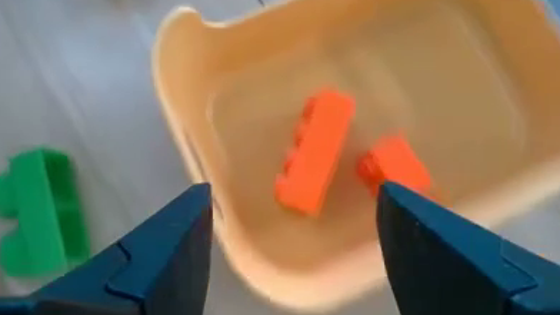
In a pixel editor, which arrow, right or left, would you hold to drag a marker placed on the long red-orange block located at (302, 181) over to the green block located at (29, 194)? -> left
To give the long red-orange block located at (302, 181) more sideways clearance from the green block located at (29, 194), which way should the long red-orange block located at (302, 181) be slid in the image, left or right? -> right
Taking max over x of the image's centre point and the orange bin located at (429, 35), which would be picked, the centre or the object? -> the object
